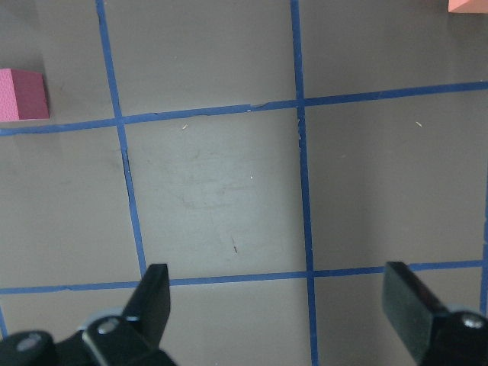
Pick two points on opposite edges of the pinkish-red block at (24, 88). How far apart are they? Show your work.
Real size ≈ 6.1 cm
Opposite edges: (24, 71), (24, 120)
Size in pixels = 120 − 71 = 49 px
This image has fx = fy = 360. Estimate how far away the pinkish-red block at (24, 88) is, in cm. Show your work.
Depth = focal length × real size ÷ size in pixels = 360 × 6.1 ÷ 49 = 44.8 cm
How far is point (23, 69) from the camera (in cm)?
46.8
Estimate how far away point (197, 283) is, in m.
0.523
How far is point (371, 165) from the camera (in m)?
0.470
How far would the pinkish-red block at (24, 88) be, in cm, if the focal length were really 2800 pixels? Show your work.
Depth = focal length × real size ÷ size in pixels = 2800 × 6.1 ÷ 49 = 348.6 cm
